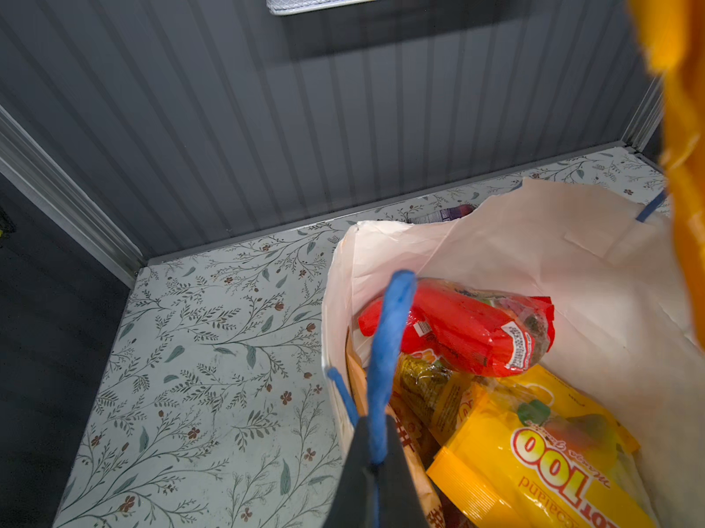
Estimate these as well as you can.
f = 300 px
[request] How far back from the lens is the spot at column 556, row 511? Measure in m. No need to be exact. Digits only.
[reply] 0.17
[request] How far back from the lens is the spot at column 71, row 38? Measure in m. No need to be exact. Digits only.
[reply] 0.42
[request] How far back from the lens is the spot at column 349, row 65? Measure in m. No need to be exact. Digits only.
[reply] 0.49
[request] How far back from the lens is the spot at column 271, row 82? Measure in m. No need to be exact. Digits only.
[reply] 0.49
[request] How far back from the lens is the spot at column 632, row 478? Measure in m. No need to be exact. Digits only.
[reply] 0.20
